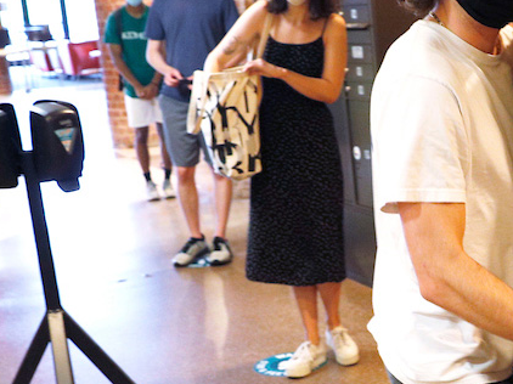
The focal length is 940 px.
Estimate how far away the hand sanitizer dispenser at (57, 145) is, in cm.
218.0
